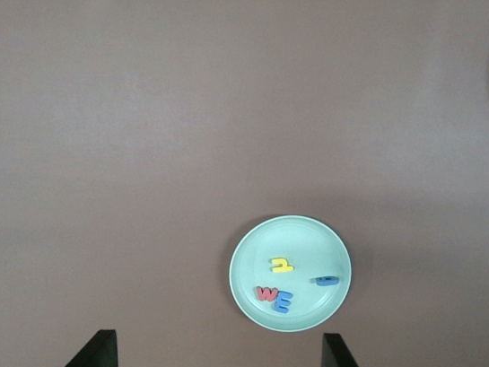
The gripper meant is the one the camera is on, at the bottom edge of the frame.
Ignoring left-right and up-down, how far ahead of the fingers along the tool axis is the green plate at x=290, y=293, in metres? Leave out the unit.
0.42

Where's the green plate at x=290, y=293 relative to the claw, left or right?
right

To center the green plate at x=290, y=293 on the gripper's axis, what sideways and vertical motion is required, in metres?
0.09 right, 0.10 down

